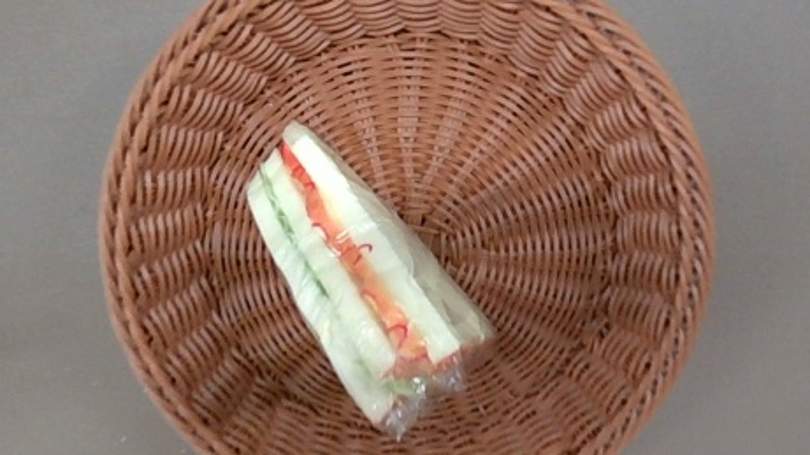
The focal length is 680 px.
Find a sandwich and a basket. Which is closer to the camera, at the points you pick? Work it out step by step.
Sandwich: pixel (364, 287), depth ≈ 27.9 cm
Basket: pixel (608, 136), depth ≈ 33.8 cm
Comparison: 27.9 < 33.8
Answer: sandwich
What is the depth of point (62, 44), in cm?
34.7
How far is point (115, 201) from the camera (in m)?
0.316
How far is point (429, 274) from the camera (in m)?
0.291
